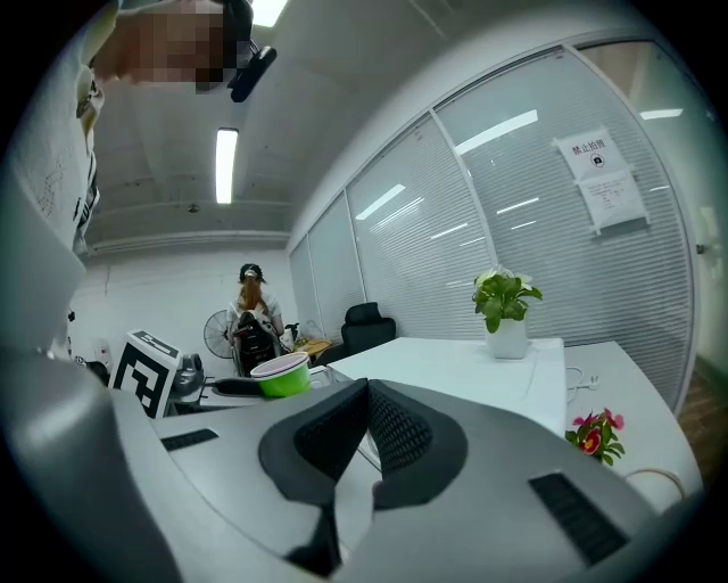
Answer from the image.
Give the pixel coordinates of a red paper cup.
not found
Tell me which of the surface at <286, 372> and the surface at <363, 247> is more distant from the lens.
the surface at <363, 247>
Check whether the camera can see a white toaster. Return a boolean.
false
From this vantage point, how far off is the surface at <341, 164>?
174.7 cm
